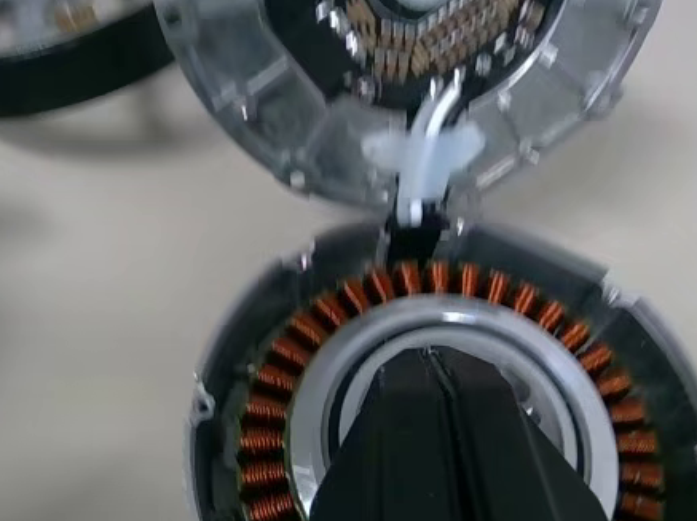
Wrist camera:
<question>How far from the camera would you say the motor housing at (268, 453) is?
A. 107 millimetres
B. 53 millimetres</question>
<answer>A. 107 millimetres</answer>
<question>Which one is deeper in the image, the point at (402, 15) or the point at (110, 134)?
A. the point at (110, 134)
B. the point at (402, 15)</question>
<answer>A. the point at (110, 134)</answer>
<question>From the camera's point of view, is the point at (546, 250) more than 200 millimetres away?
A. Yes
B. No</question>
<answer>B. No</answer>
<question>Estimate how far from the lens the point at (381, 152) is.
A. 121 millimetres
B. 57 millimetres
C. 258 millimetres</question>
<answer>A. 121 millimetres</answer>
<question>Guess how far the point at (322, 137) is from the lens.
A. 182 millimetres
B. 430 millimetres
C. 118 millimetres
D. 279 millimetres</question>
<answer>C. 118 millimetres</answer>
